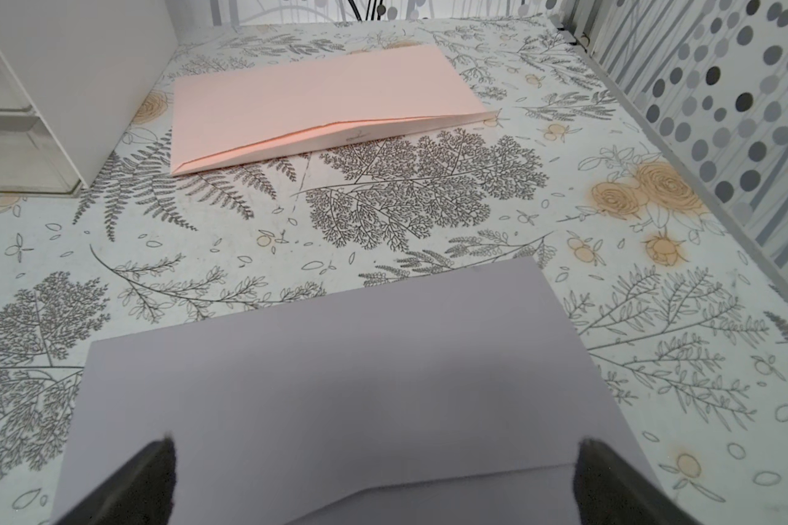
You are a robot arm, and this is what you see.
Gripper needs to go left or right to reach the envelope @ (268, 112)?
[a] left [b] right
a
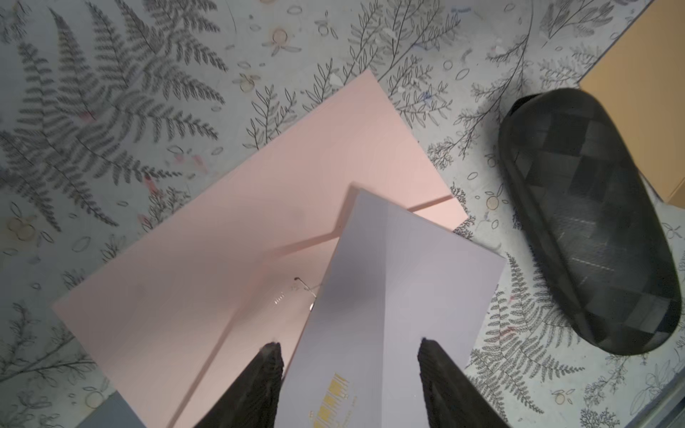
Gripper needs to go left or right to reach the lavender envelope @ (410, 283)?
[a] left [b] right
b
